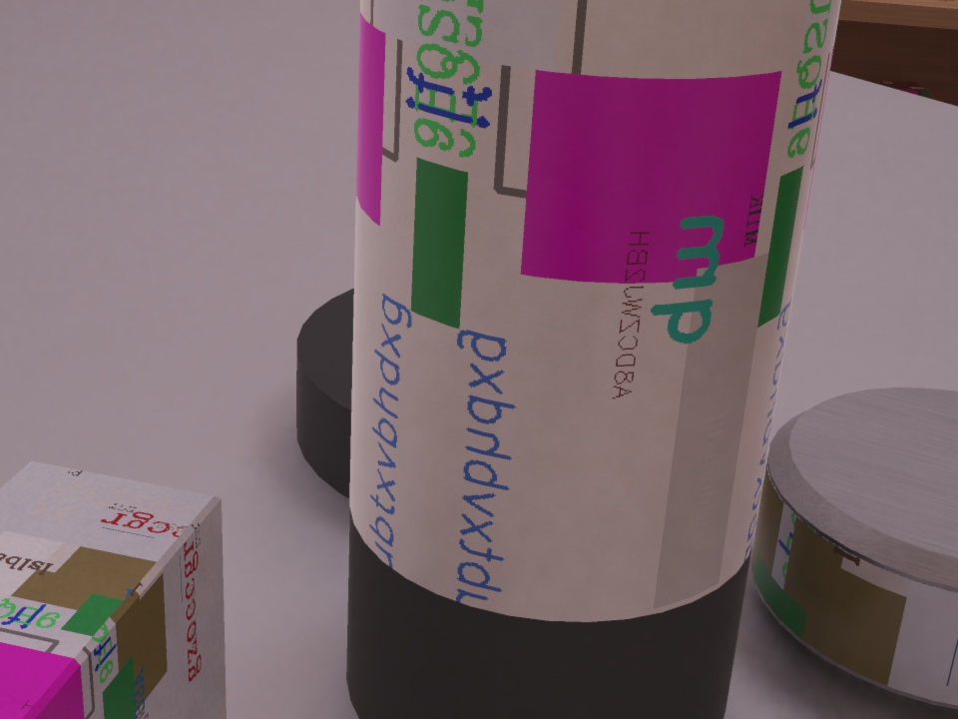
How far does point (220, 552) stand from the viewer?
21.1cm

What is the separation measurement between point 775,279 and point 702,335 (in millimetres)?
17

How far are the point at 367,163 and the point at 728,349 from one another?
6.4 cm

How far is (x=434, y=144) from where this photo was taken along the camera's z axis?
8.36 inches

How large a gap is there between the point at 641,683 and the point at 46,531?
0.105m

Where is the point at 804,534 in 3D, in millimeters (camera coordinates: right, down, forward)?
(66, 35, 290)

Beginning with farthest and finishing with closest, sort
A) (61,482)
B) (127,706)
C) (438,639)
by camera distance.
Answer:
(438,639) > (61,482) > (127,706)

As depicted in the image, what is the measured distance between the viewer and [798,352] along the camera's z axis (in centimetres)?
44.0

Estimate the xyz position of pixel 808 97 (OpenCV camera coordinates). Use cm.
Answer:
(5.0, -3.9, 21.7)

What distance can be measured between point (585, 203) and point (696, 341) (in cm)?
3.0

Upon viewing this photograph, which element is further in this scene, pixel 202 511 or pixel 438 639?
pixel 438 639

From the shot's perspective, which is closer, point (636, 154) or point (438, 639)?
point (636, 154)

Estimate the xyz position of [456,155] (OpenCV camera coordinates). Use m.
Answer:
(-0.003, -0.030, 0.210)

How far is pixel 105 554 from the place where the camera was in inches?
7.58

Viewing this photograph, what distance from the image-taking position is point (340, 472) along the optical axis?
1.134ft

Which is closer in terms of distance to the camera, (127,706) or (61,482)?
(127,706)

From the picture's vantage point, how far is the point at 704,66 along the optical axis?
7.89 inches

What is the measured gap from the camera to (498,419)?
0.735 feet

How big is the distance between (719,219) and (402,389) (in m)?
0.058

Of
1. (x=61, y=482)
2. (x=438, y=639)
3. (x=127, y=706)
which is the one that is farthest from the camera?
(x=438, y=639)

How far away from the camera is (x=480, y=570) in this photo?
23.6 centimetres

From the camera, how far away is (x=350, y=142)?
611 millimetres
